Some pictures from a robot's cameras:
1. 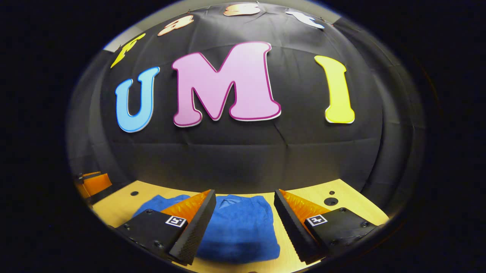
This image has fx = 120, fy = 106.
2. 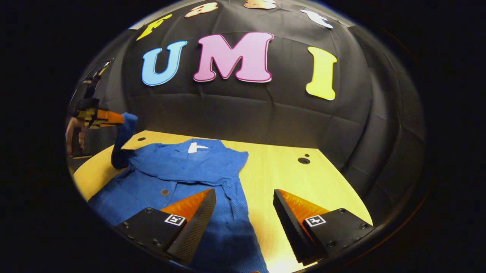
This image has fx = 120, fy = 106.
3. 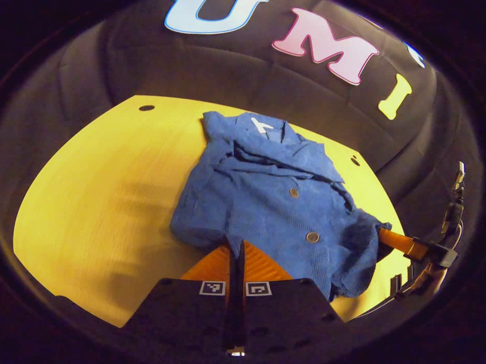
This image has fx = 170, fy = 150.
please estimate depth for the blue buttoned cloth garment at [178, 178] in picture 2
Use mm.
It's about 283 millimeters away.
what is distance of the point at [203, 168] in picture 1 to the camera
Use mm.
Looks like 401 millimeters.
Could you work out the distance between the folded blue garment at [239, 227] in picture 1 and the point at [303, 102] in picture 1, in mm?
Looks like 448 millimeters.
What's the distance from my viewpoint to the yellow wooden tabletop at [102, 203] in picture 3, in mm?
Depth: 171 millimeters.
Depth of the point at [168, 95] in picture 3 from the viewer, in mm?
Around 511 millimeters.
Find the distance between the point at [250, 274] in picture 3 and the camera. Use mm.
It's about 87 millimeters away.
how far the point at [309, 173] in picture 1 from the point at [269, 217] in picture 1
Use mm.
240 millimeters
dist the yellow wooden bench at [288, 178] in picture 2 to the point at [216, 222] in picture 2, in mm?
250 millimeters or so.
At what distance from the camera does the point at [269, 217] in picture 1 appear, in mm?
Its depth is about 277 millimeters.
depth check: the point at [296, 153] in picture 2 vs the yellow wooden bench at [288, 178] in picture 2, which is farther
The point at [296, 153] in picture 2 is further away.
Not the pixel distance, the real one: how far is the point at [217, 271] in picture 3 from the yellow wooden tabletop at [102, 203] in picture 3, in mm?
Roughly 206 millimeters.
